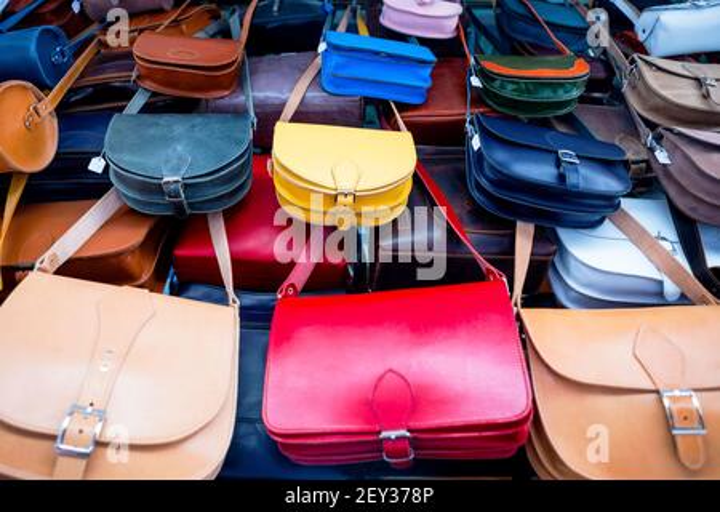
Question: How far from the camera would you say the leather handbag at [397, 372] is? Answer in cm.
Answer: 73.5 cm

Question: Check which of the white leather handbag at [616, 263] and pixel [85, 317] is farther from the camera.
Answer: The white leather handbag at [616, 263]

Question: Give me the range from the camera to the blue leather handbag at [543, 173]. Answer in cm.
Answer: 86.8 cm

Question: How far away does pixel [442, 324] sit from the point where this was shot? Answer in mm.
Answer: 770 mm

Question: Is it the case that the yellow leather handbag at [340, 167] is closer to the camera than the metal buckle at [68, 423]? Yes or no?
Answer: No

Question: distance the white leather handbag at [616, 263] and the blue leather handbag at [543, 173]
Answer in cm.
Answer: 15.8 cm

